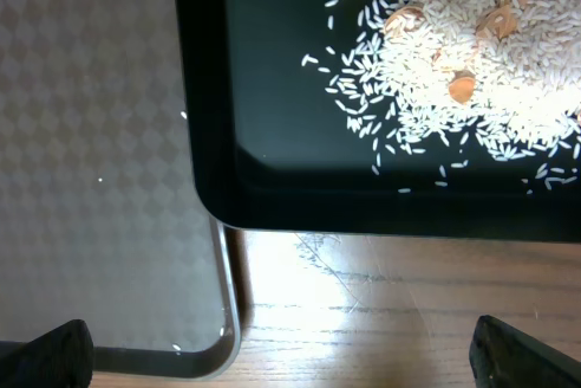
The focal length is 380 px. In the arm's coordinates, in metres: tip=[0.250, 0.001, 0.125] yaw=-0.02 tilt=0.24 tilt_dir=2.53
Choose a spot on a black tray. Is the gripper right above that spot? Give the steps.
Black tray: pixel (284, 176)
Where the gripper would land: (319, 212)
Offset right in the image ≈ -0.023 m
Offset up in the image ≈ 0.016 m
Image right, in the arm's axes = (cos(yaw), sin(yaw)) = (cos(-0.02), sin(-0.02)) = (1.000, -0.020)
Image up, in the arm's axes = (-sin(yaw), cos(yaw)) = (0.020, 1.000)
Move = offset right × image right + offset up × image up = -0.023 × (1.000, -0.020) + 0.016 × (0.020, 1.000) = (-0.023, 0.016) m
Goal = tip + move = (0.250, 0.001) + (-0.023, 0.016) = (0.227, 0.017) m
Length of the move = √((-0.023)² + 0.016²) = 0.028 m
Lined up (within 0.02 m)? 0.028 ≥ 0.02, so no
